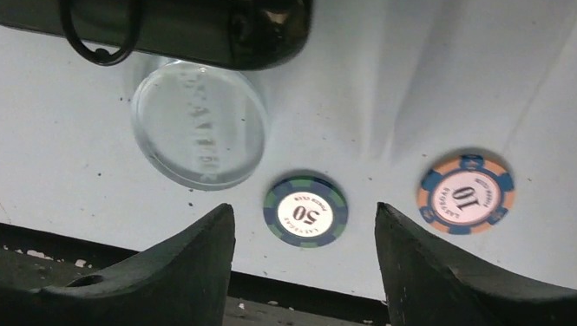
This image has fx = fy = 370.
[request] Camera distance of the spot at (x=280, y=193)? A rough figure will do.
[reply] 0.17 m.
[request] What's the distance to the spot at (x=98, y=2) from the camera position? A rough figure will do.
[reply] 0.12 m.
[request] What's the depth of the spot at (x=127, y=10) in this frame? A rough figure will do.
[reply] 0.12 m.
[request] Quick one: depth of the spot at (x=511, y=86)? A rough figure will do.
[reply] 0.14 m.
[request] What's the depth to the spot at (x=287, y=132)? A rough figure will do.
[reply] 0.16 m.
